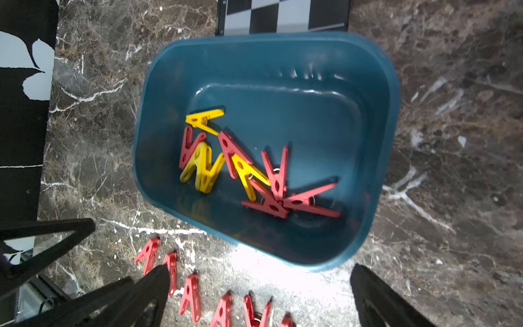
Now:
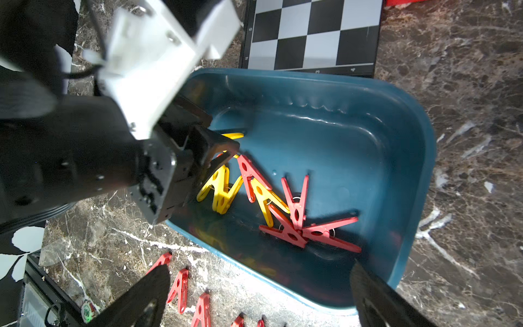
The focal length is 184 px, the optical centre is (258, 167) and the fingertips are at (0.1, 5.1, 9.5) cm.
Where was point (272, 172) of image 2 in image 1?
[253, 147]
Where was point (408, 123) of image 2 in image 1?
[375, 77]
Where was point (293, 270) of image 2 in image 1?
[278, 241]
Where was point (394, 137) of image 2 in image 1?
[365, 97]
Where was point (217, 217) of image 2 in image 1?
[201, 196]
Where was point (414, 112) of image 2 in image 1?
[379, 63]
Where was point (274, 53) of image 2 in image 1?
[248, 24]
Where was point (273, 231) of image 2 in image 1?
[255, 205]
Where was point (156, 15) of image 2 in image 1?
out of view
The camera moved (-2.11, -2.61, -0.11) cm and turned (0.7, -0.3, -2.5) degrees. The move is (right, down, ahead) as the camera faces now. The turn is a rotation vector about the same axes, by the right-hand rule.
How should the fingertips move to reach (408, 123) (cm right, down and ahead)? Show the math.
Same point in image 1: (375, 77)
Lens distortion: small
With the camera's turn undone = (375, 77) rotated by (-0.7, 0.3, 2.5) degrees = (379, 85)
Shift in y = 85 - 123 = -38 px
Pixels from centre = 85 - 167 = -82 px
Depth = (focal length * move down - pixels from centre * move ahead) / shift = (184 * (-2.61) - (-82) * (-0.11)) / (-38) = (-480.24 - 9.02) / (-38) = -489.26 / (-38) = 12.9 cm
Right of the camera ~ 10.5 cm
Down from the camera ~ -2.9 cm
From the fingertips = (right, down, depth) - fingertips = (10.5, -2.9, 12.9) - (0.1, 5.1, 9.5) = (10.4, -8.0, 3.4) cm
Between the fingers? no
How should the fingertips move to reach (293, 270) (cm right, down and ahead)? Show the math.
Same point in image 1: (278, 241)
Lens distortion: small
With the camera's turn undone = (278, 241) rotated by (-0.7, 0.3, 2.5) degrees = (276, 244)
Shift in y = 244 - 270 = -26 px
Pixels from centre = 244 - 167 = 77 px
Depth = (focal length * move down - pixels from centre * move ahead) / shift = (184 * (-2.61) - 77 * (-0.11)) / (-26) = (-480.24 - (-8.47)) / (-26) = -471.77 / (-26) = 18.1 cm
Right of the camera ~ 3.5 cm
Down from the camera ~ 9.4 cm
From the fingertips = (right, down, depth) - fingertips = (3.5, 9.4, 18.1) - (0.1, 5.1, 9.5) = (3.4, 4.3, 8.6) cm
Between the fingers? no
